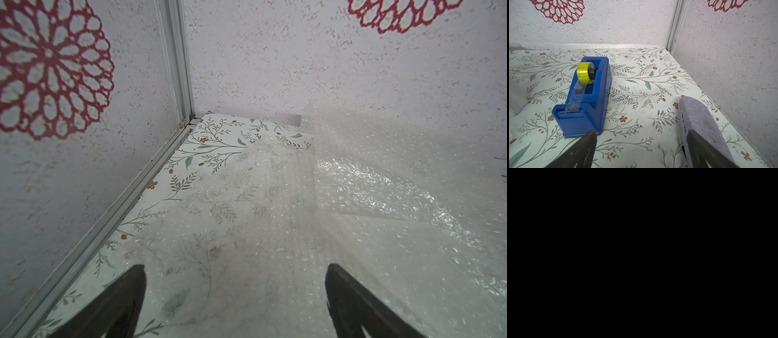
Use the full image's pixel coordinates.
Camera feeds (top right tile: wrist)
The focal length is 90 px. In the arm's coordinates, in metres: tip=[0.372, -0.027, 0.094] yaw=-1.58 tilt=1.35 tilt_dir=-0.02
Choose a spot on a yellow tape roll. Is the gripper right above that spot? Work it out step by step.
Yellow tape roll: at (583, 72)
Going straight down, the gripper lands at: (640, 160)
Gap right in the picture ≈ -0.109 m
Gap up in the picture ≈ 0.099 m
Picture right, in the arm's axes = (cos(yaw), sin(yaw)) = (cos(-1.58), sin(-1.58)) = (-0.009, -1.000)
Picture up, in the arm's axes = (-sin(yaw), cos(yaw)) = (1.000, -0.009)
Move = gap right × picture right + gap up × picture up = -0.109 × (-0.009, -1.000) + 0.099 × (1.000, -0.009) = (0.100, 0.108) m
Target = tip + move = (0.372, -0.027) + (0.100, 0.108) = (0.472, 0.081) m
Distance to move = √(0.100² + 0.108²) = 0.147 m
Lined up (within 0.02 m)? 0.147 ≥ 0.02, so no
